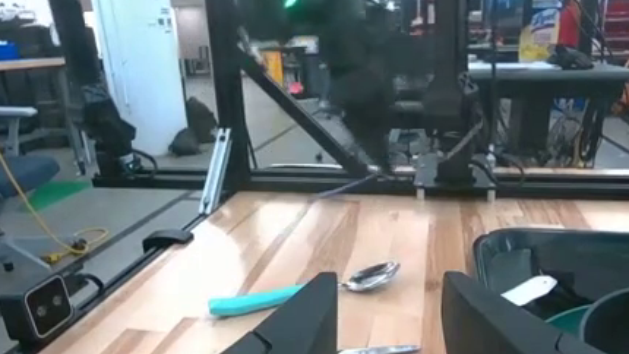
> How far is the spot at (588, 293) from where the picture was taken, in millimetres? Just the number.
437
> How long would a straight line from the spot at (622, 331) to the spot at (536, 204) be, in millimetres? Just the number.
451
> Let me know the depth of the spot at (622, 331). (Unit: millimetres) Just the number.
265
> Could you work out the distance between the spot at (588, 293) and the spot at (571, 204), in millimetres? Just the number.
278
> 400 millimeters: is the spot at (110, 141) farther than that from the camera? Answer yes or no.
Yes
